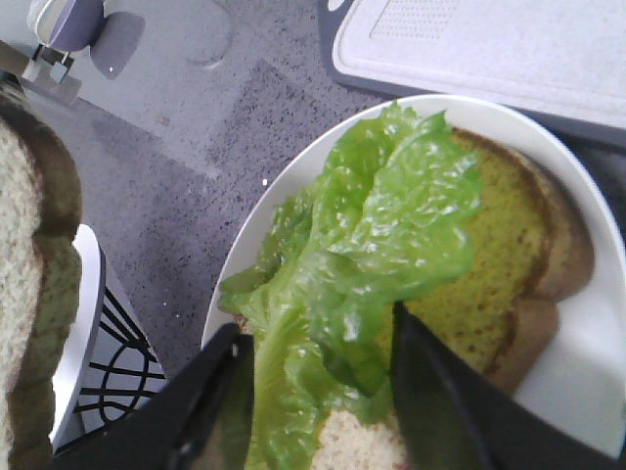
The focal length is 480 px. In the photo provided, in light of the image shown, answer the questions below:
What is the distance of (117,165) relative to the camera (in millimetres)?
506

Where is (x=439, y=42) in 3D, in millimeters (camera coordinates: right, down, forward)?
(59, -82, 220)

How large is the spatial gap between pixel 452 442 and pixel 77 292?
0.143 meters

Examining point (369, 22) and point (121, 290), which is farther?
point (121, 290)

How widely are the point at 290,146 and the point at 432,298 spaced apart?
16.1 centimetres

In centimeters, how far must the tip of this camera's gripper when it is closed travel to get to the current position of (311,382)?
0.8

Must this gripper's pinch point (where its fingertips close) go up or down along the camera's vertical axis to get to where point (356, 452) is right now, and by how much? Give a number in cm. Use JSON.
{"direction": "down", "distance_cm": 4.0}

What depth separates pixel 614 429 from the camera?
112mm

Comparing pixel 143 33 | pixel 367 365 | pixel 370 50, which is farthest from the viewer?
pixel 143 33

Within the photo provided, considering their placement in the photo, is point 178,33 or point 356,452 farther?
point 178,33

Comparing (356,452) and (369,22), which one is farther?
(369,22)

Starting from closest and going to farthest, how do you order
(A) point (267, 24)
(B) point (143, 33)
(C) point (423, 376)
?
(C) point (423, 376), (A) point (267, 24), (B) point (143, 33)

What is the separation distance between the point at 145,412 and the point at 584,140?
0.500ft

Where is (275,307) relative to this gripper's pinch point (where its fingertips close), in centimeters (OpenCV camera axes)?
(-1.3, -0.9, 1.6)

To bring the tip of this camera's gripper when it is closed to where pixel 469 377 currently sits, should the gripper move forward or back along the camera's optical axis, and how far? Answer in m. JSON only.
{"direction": "back", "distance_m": 0.033}

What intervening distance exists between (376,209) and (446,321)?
0.049 meters

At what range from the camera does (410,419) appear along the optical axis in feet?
0.322

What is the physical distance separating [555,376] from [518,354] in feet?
0.040

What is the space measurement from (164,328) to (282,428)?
0.702 feet

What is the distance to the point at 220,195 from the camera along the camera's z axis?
32.9 centimetres

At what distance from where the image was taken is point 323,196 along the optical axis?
0.442 ft

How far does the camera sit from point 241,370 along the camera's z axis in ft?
0.331

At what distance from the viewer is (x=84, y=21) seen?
84.6cm

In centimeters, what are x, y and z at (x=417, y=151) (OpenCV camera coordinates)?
(2.6, -1.8, 11.9)

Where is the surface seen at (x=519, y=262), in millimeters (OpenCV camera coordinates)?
(60, 11, 139)

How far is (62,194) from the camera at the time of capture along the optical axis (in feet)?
0.515

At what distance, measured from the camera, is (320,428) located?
122 mm
